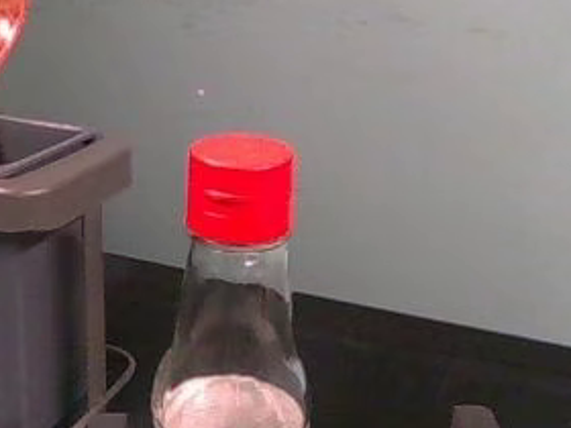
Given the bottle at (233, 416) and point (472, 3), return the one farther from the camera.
point (472, 3)
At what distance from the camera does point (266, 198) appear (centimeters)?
approximately 20.7 cm
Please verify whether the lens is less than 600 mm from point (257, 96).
no
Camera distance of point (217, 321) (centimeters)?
approximately 22.3 cm
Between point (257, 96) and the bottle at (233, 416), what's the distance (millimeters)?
approximately 598 mm
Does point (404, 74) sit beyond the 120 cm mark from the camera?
no
